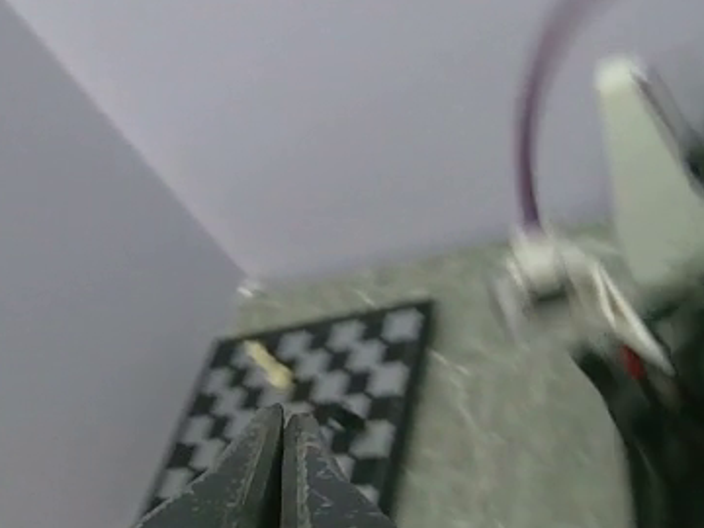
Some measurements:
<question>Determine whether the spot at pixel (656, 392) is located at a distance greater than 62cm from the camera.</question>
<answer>no</answer>
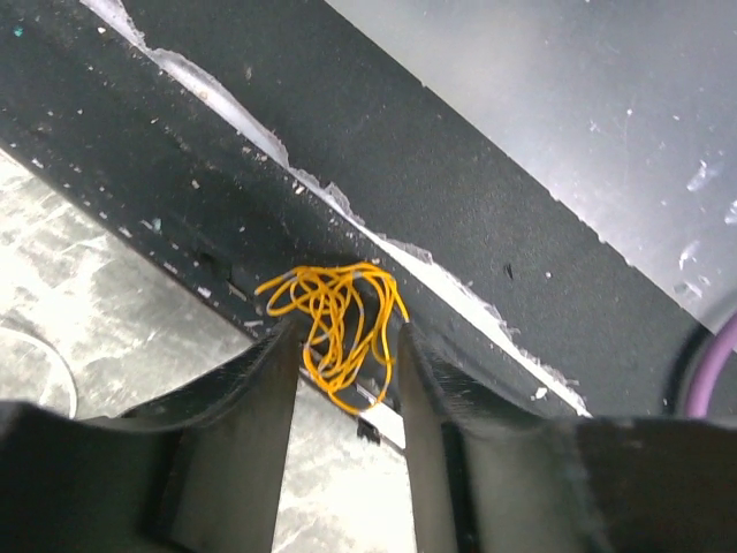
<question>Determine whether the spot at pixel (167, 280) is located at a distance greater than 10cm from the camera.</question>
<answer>yes</answer>
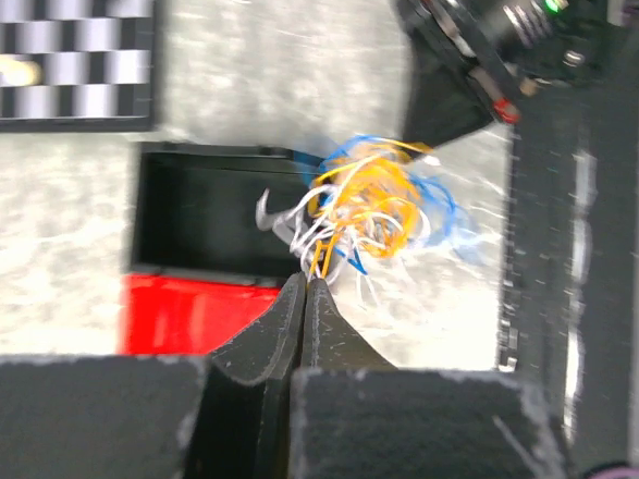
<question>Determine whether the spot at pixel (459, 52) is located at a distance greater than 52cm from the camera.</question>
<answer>no</answer>
